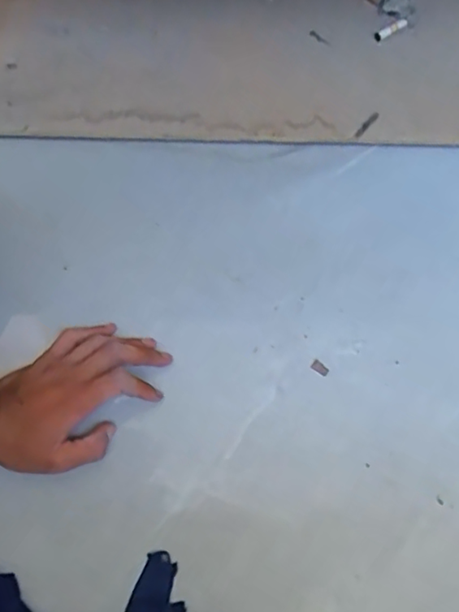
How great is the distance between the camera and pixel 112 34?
73.5cm

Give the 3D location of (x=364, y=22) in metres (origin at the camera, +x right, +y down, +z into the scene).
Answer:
(0.158, -0.325, 0.702)

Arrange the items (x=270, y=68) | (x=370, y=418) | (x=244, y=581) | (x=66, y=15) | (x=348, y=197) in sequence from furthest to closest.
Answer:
1. (x=66, y=15)
2. (x=270, y=68)
3. (x=348, y=197)
4. (x=370, y=418)
5. (x=244, y=581)

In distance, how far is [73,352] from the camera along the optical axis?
525mm

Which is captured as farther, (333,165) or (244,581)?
(333,165)

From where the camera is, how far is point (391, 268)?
57.8cm

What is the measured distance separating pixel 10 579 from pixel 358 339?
0.357m

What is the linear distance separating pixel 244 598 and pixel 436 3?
26.74 inches

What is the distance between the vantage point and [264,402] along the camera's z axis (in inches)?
20.41

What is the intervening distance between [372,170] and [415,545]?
14.89 inches

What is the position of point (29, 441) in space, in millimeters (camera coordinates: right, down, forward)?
(-161, 111, 480)

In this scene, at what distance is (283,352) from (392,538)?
0.187 meters

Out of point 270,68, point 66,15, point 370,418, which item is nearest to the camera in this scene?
point 370,418

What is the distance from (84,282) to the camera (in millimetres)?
595

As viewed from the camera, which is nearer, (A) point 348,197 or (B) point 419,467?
(B) point 419,467

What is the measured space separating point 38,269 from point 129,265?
8.9cm

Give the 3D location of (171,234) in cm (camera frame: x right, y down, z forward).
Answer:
(-5.8, -7.1, 61.4)

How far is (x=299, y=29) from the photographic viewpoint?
2.308ft

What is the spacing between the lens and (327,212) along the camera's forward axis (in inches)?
23.91

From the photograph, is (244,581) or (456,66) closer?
(244,581)

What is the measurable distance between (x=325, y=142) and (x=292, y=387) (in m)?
0.273

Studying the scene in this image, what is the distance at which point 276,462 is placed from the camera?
494 mm

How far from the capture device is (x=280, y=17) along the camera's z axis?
0.708 m
